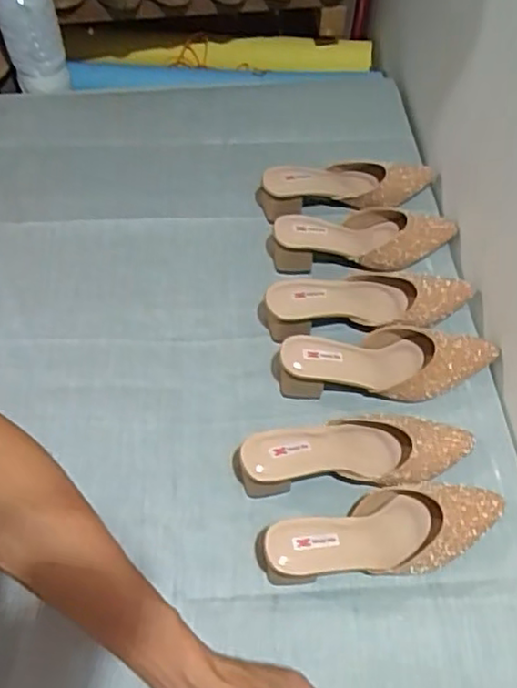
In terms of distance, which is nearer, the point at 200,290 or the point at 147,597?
the point at 147,597

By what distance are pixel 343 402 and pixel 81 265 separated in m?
0.405

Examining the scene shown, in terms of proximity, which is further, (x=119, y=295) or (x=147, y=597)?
(x=119, y=295)

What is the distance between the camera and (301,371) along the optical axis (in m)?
0.721

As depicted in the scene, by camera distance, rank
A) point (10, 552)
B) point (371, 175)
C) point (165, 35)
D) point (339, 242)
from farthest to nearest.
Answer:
point (165, 35) → point (371, 175) → point (339, 242) → point (10, 552)

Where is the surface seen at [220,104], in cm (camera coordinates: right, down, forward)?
(-6.3, -40.3, 107.9)

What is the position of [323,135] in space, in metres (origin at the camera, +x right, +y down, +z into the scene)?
(0.106, -0.342, 1.053)

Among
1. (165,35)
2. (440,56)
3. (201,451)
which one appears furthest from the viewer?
(165,35)

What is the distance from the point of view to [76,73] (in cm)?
125.9

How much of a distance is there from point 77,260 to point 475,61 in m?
0.858

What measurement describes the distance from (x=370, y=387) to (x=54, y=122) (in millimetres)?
708

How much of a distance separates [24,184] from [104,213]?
16.1cm

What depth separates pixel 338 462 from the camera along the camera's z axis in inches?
27.22

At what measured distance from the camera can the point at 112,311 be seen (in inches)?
33.44

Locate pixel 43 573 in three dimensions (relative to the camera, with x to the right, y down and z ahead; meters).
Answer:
(-0.148, 0.158, 0.440)

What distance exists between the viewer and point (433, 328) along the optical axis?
82.6 centimetres

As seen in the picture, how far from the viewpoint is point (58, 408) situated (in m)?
0.774

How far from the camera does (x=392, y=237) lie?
0.870 metres

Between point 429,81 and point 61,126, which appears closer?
point 61,126

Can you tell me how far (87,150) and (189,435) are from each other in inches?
20.88

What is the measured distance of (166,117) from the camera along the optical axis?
1.056 metres

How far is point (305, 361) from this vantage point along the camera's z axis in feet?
2.370

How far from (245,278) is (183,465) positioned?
28.8 cm
